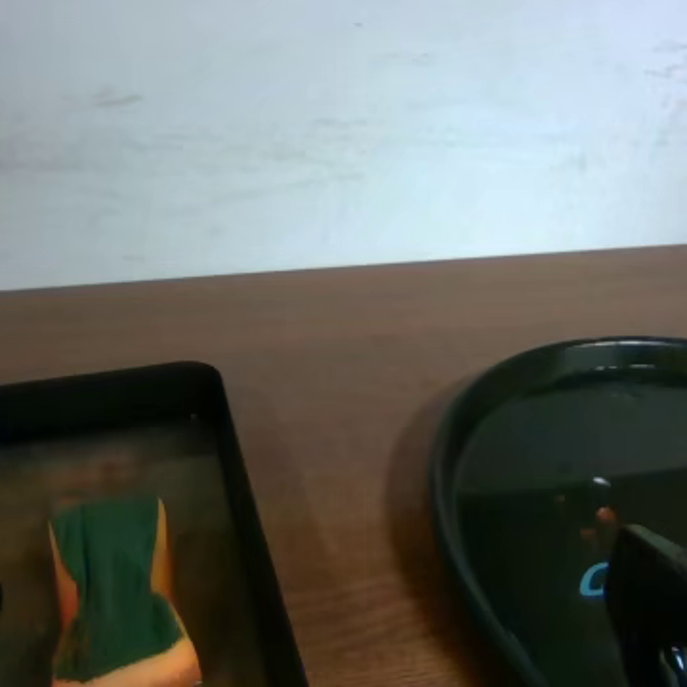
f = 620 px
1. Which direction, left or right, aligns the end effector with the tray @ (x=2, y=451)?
left
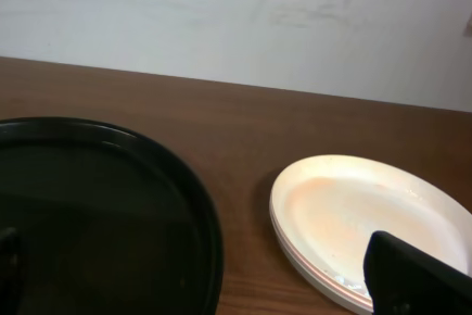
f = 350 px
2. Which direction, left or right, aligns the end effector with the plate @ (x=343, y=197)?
right
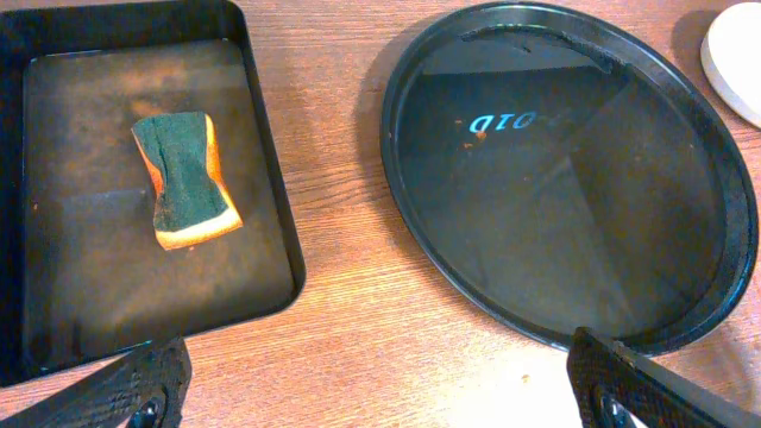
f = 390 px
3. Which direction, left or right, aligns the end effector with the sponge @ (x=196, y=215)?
left
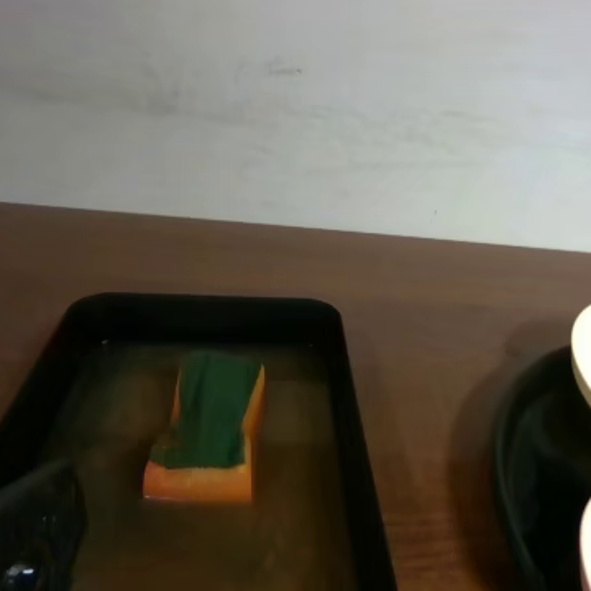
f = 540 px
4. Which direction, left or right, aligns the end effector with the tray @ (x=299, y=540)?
left
